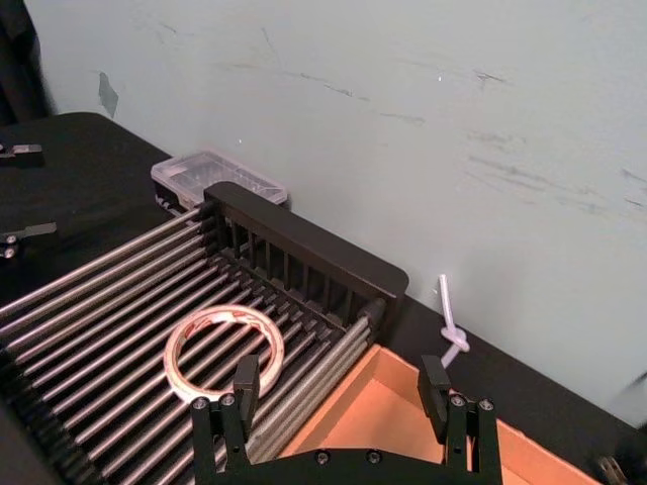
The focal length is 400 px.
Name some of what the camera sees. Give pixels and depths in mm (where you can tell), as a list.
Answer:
- white cable tie (450, 327)
- white tape (227, 312): 350 mm

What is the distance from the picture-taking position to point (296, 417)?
0.822 feet

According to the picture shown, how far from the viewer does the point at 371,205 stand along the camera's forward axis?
399 mm

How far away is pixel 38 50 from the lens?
0.806 m

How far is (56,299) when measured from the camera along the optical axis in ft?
0.977

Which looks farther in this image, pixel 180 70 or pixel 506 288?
pixel 180 70

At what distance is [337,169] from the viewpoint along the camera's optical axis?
408mm

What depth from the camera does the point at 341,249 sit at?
32.3 centimetres

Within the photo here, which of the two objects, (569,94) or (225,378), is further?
(225,378)

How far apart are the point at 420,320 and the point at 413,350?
0.121 feet

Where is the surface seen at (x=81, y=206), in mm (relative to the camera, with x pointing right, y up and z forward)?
(-308, 53, 497)

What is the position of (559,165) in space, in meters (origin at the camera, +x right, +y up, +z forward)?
(0.159, 0.057, 0.270)

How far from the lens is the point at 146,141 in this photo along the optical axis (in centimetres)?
65.4

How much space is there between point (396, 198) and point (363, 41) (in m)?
0.137

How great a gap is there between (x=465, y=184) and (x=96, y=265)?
30.1 cm

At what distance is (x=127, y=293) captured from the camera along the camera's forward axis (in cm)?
35.2

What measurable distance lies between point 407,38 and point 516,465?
319mm

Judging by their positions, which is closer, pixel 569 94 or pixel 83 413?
pixel 569 94
